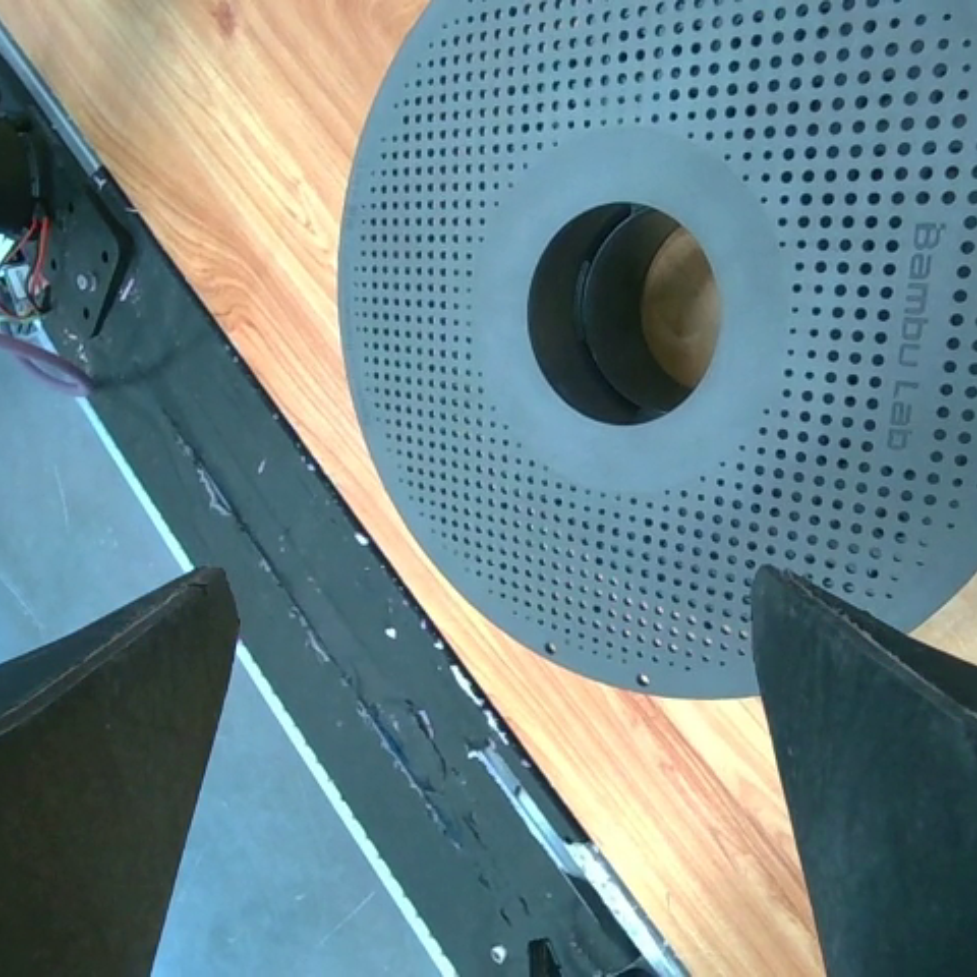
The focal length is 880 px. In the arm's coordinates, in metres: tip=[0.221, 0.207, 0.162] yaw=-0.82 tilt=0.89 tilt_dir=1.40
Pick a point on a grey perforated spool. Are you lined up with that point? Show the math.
Grey perforated spool: at (857, 137)
Where the gripper would land if it went straight down: (675, 497)
Offset right in the picture ~ 0.038 m
Offset up in the picture ~ 0.080 m
Picture right, in the arm's axes = (cos(yaw), sin(yaw)) = (cos(-0.82), sin(-0.82)) = (0.682, -0.731)
Picture up, in the arm's axes = (-sin(yaw), cos(yaw)) = (0.731, 0.682)
Move = offset right * picture right + offset up * picture up = 0.038 * (0.682, -0.731) + 0.080 * (0.731, 0.682) = (0.084, 0.027) m
New position = tip + move = (0.221, 0.207) + (0.084, 0.027) = (0.305, 0.234) m
Distance to move = sqrt(0.084**2 + 0.027**2) = 0.088 m
Lined up (within 0.02 m)? 0.088 >= 0.02, so no
